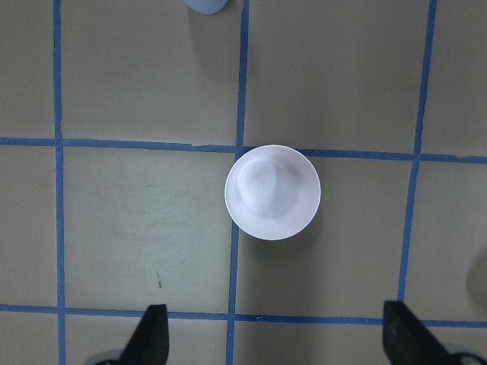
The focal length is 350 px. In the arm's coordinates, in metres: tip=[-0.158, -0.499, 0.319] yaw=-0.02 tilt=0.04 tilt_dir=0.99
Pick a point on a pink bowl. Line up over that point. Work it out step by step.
Pink bowl: at (272, 192)
Going straight down, the gripper lands at: (251, 207)
Error right in the picture: about 0.030 m
Error up in the picture: about 0.021 m
Picture right, in the arm's axes = (cos(yaw), sin(yaw)) = (cos(-0.02), sin(-0.02)) = (1.000, -0.020)
Picture up, in the arm's axes = (-sin(yaw), cos(yaw)) = (0.020, 1.000)
Move = error right * picture right + error up * picture up = 0.030 * (1.000, -0.020) + 0.021 * (0.020, 1.000) = (0.030, 0.020) m
New position = tip + move = (-0.158, -0.499) + (0.030, 0.020) = (-0.128, -0.479) m
Length of the move = sqrt(0.030^2 + 0.020^2) = 0.036 m
Already lined up (within 0.02 m)? 0.036 >= 0.02, so no
